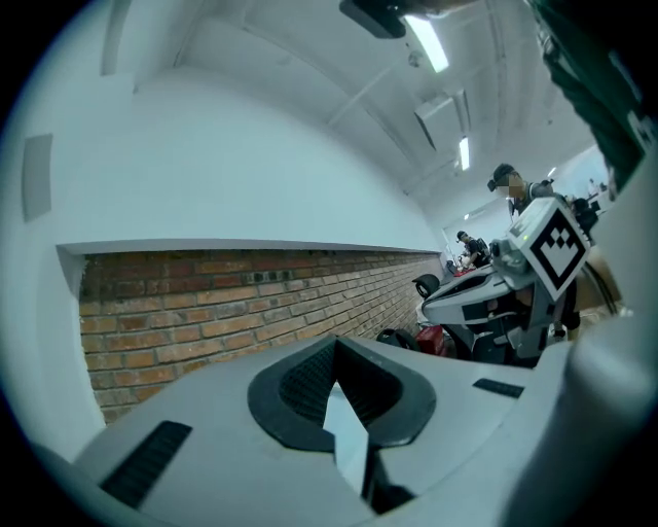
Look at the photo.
The actual distance between the point at [336, 232] and the point at [379, 185] is close to 1.41 m.
The actual distance between the point at [268, 231] and the point at [322, 144] is close to 1.15 m.
The actual distance between the point at [196, 335] and the point at [397, 256] is close to 1.80 m.
In this image, the depth of the point at [336, 232] is roughly 0.87 m.
